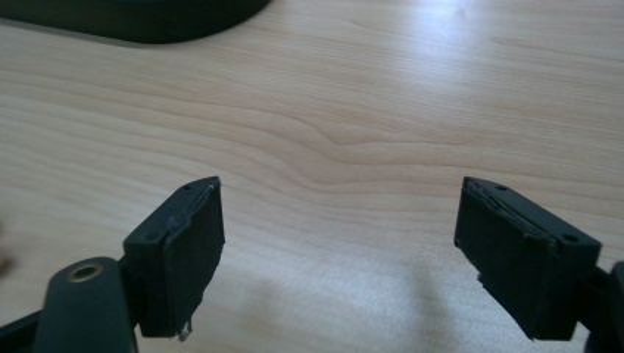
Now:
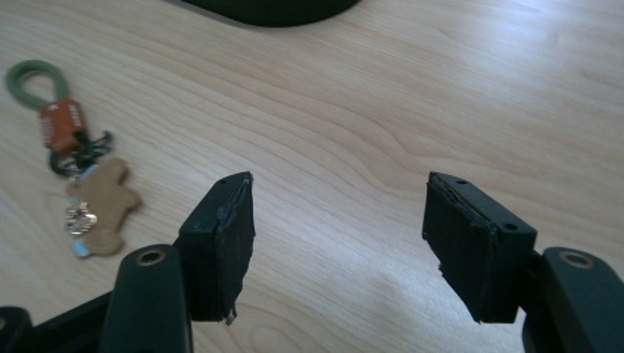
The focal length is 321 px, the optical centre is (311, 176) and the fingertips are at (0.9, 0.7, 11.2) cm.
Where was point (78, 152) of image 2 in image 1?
out of view
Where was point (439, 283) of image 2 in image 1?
[394, 283]
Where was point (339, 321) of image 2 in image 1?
out of view
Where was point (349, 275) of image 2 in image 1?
[285, 296]
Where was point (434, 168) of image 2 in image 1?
[368, 154]
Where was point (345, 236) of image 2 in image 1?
[275, 249]
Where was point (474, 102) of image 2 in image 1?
[399, 82]
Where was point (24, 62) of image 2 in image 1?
out of view
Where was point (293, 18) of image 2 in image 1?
[196, 31]
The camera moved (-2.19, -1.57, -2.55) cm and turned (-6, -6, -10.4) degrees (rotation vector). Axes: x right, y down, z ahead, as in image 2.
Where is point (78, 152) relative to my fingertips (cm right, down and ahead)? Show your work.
Match in image 1: out of view, so can't triangulate
Depth ≈ 19.0 cm
Right of the camera = (x - centre x) · depth / focal length = (78 - 311) · 19.0 / 321 = -13.8 cm
Down from the camera = (y - centre y) · depth / focal length = (152 - 176) · 19.0 / 321 = -1.4 cm
Offset = (right, down, depth) - fingertips = (-13.8, -1.4, 19.0) - (0.9, 0.7, 11.2) = (-14.7, -2.1, 7.8) cm
If I closed now, would that point be between the fingertips? no
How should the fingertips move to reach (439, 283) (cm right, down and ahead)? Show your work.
Match in image 1: (394, 283)
Lens distortion: small
Corrected for the turn = (394, 283) rotated by (6, 6, 10.4) degrees = (410, 266)
Disparity in x = 410 - 439 = -29 px
Pixels from centre = 410 - 311 = 99 px
Depth = (focal length · move right - pixels from centre · move ahead) / disparity = (321 · (-2.19) - 99 · (-2.55)) / (-29) = (-702.99 - (-252.45)) / (-29) = -450.54 / (-29) = 15.5 cm
Right of the camera = (x - centre x) · depth / focal length = (439 - 311) · 15.5 / 321 = 6.2 cm
Down from the camera = (y - centre y) · depth / focal length = (283 - 176) · 15.5 / 321 = 5.2 cm
Offset = (right, down, depth) - fingertips = (6.2, 5.2, 15.5) - (0.9, 0.7, 11.2) = (5.3, 4.5, 4.3) cm
If I closed now, would that point be between the fingertips? no
